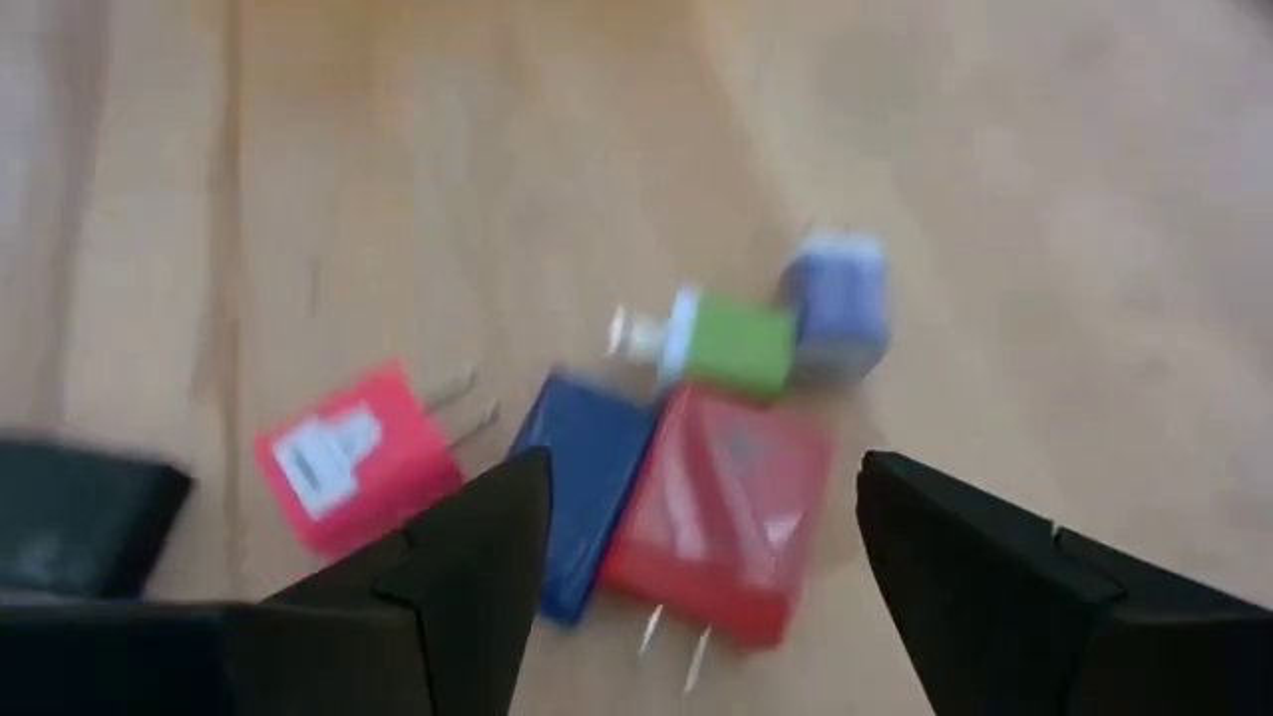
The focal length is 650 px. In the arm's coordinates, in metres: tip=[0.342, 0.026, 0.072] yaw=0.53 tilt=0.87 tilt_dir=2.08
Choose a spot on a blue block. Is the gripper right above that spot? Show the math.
Blue block: pixel (587, 488)
Spot straight below the gripper: (680, 538)
Gap right in the image ≈ -0.023 m
Gap up in the image ≈ 0.015 m
Image right, in the arm's axes = (cos(yaw), sin(yaw)) = (cos(0.53), sin(0.53)) = (0.863, 0.506)
Image up, in the arm's axes = (-sin(yaw), cos(yaw)) = (-0.506, 0.863)
Move = gap right × image right + gap up × image up = -0.023 × (0.863, 0.506) + 0.015 × (-0.506, 0.863) = (-0.027, 0.001) m
Goal = tip + move = (0.342, 0.026) + (-0.027, 0.001) = (0.315, 0.027) m
Distance to move = √((-0.027)² + 0.001²) = 0.027 m
Lined up (within 0.02 m)? 0.027 ≥ 0.02, so no
